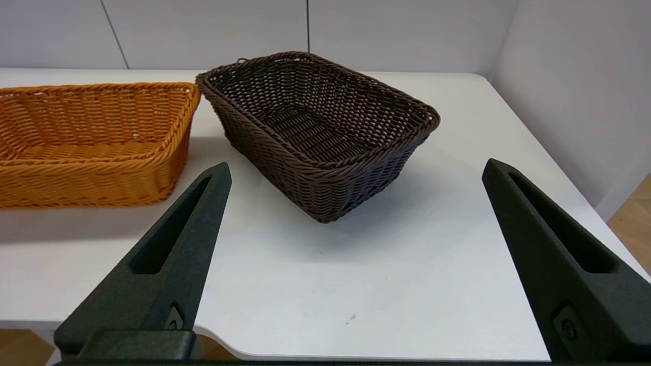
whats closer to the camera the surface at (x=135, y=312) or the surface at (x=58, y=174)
surface at (x=135, y=312)
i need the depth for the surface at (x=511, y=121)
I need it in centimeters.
59.7
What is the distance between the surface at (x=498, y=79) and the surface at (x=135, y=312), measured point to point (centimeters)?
85.0
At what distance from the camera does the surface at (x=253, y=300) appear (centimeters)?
31.5
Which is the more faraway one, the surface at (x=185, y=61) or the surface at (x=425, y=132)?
surface at (x=185, y=61)
